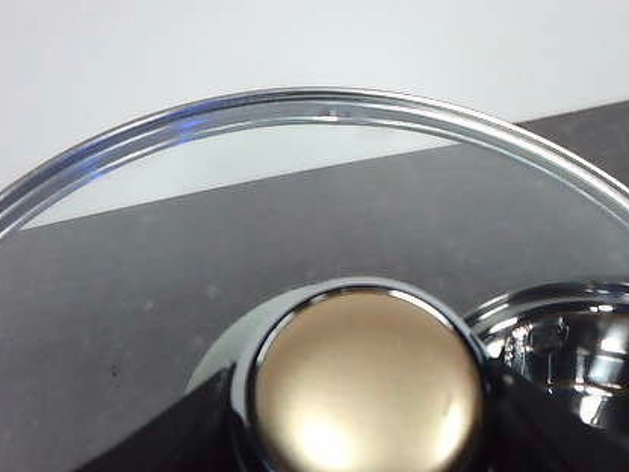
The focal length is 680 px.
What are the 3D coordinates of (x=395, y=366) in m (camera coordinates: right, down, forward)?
(0.013, 0.020, 0.105)

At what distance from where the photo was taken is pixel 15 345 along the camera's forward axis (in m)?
0.698

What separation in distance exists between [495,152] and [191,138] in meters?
0.083

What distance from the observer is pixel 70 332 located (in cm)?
70.3

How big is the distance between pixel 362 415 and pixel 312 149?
30.93 inches

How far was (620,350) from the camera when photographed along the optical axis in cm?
40.1

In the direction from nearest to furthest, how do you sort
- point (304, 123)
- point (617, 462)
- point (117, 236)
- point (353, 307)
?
point (617, 462)
point (353, 307)
point (304, 123)
point (117, 236)

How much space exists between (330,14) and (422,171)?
0.218 metres

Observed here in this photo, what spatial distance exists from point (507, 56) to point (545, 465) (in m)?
0.828

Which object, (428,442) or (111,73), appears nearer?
(428,442)

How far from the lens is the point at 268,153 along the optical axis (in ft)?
2.852

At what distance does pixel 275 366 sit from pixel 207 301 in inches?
24.23

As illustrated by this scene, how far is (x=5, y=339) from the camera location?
70.8 cm

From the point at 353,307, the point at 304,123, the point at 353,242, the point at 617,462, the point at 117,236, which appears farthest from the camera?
the point at 117,236

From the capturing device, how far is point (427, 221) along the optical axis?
76.9 cm

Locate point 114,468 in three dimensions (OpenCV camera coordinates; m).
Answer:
(-0.026, 0.030, 0.091)

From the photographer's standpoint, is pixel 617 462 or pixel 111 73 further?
pixel 111 73

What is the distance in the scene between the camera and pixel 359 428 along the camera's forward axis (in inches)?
3.99

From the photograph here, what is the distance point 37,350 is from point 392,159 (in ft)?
1.532

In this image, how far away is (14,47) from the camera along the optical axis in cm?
75.1

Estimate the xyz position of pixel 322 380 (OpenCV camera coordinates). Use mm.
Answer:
(1, 22, 105)

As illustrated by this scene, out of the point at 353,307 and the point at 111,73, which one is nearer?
the point at 353,307

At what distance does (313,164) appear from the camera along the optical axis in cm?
88.9
